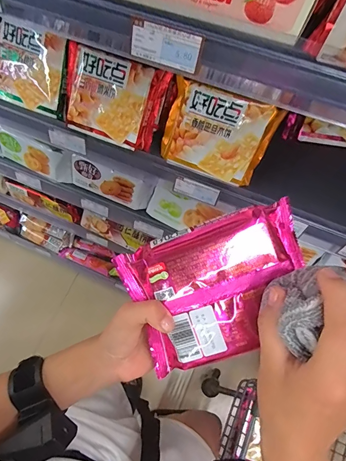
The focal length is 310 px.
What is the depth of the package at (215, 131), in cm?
46.3
